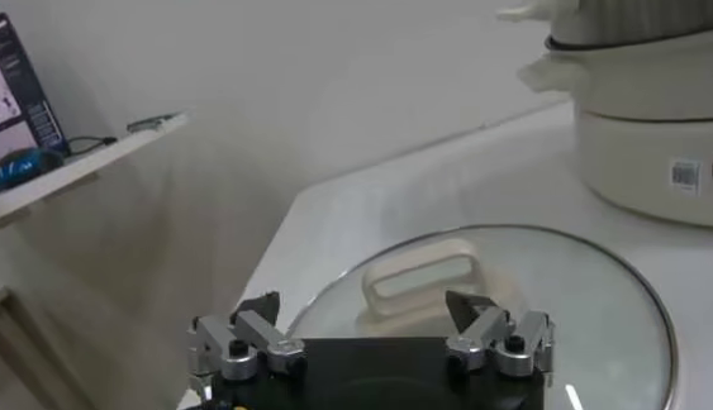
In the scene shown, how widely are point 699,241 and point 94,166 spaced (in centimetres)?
56.6

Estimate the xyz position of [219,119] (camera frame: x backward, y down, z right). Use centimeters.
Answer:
(-76.8, -15.9, -25.6)

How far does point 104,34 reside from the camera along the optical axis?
2.403 feet

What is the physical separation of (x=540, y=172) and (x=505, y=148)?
11.6 centimetres

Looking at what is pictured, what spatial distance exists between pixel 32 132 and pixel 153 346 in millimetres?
582

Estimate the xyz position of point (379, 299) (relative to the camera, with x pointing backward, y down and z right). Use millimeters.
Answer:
(-311, 70, 16)

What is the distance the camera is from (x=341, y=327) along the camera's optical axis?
1.209ft

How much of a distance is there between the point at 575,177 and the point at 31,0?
932mm

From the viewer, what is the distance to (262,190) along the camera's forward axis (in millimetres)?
814

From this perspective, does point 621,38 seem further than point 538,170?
No

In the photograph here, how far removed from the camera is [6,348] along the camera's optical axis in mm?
1035

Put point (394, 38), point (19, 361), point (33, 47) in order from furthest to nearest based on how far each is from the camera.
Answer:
1. point (19, 361)
2. point (33, 47)
3. point (394, 38)

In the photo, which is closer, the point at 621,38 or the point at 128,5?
the point at 621,38

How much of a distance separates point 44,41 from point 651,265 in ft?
3.211

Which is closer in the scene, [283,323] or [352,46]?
[283,323]

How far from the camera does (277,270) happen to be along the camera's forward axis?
1.690 ft

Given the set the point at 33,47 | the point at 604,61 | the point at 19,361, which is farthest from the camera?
the point at 19,361

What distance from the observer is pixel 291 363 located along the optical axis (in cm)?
15.3

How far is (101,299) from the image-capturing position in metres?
0.995

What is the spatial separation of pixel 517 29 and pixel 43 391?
1.406 meters

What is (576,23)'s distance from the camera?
1.035 feet

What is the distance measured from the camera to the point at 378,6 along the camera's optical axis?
65.7 cm

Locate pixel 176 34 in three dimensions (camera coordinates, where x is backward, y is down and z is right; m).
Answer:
(-0.716, -0.299, -0.316)
